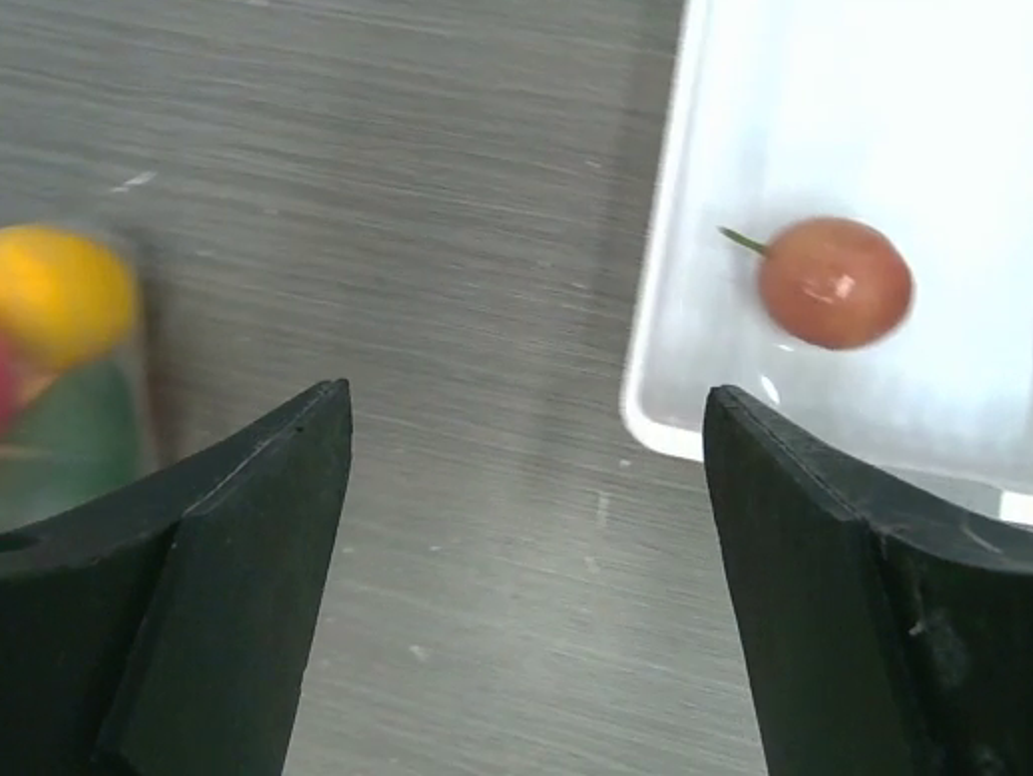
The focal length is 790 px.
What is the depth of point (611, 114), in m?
0.410
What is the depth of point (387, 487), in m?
0.395
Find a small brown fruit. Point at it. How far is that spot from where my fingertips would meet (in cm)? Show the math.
Where the fingertips would meet: at (524, 400), depth ≈ 14.9 cm
Small brown fruit: at (834, 282), depth ≈ 32.9 cm
Forward = object depth - fingertip depth = 32.9 - 14.9 = 18.0 cm
Right of the fingertips ≈ 12.8 cm
Down from the fingertips ≈ -2.8 cm
Distance = √(forward² + right² + down²) = √(18.0² + 12.8² + (-2.8)²) = 22.3 cm
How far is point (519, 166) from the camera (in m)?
0.411
